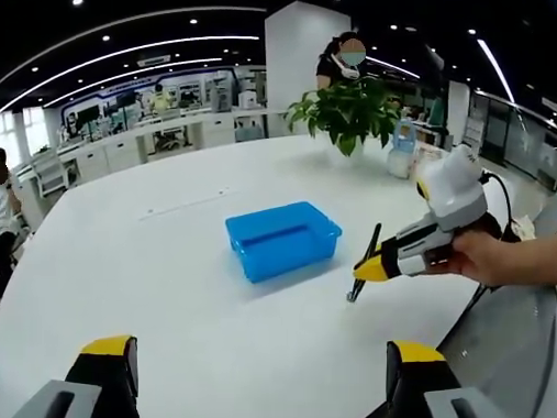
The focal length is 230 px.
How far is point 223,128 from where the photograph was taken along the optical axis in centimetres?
251.4

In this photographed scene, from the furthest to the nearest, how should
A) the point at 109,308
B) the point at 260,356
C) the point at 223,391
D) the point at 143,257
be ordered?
the point at 143,257 → the point at 109,308 → the point at 260,356 → the point at 223,391

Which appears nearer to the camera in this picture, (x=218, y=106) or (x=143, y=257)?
(x=143, y=257)

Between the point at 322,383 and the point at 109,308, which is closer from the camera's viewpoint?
the point at 322,383

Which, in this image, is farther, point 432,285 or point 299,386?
point 432,285

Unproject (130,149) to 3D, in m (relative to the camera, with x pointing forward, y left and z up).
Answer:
(2.017, 1.534, 0.663)

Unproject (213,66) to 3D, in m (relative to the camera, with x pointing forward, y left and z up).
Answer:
(4.424, 1.405, 3.276)

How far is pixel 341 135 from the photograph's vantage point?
27.95 inches

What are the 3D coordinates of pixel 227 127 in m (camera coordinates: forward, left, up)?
(2.537, 0.573, 0.959)

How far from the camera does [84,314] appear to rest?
249 mm

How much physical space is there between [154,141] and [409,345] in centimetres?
472.3

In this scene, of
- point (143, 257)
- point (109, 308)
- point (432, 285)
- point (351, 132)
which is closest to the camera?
point (109, 308)

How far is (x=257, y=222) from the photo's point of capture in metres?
0.418

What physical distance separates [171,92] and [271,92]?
2.633m

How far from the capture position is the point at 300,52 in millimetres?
2563

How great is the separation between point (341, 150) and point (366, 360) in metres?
0.682

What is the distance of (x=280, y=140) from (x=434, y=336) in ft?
3.632

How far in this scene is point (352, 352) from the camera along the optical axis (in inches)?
9.16

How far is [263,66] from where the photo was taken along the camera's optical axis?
4.710m

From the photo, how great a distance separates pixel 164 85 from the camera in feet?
13.767

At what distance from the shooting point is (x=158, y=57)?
3684 millimetres

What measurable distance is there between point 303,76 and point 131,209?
284.5cm

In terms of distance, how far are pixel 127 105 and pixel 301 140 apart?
4.389 metres
